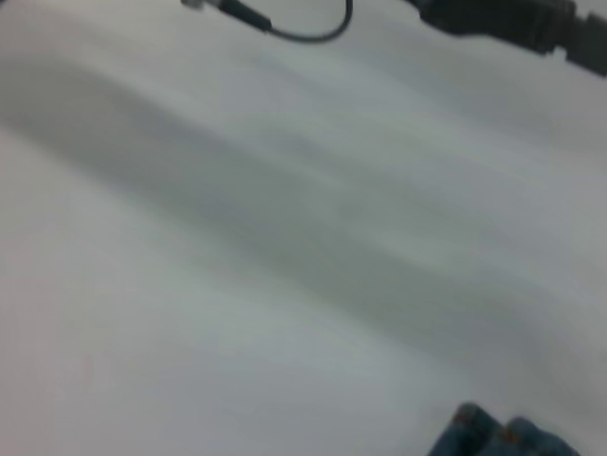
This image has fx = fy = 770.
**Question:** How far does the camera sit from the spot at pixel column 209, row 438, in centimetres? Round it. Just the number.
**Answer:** 32

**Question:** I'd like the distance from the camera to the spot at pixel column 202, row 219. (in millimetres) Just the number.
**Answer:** 387

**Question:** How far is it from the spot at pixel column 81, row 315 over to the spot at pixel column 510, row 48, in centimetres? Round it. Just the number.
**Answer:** 35

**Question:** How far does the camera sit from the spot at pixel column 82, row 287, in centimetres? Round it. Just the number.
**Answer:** 35

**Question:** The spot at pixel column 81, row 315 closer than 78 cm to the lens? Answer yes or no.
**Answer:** yes

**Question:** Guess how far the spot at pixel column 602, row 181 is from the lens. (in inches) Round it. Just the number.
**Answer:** 19

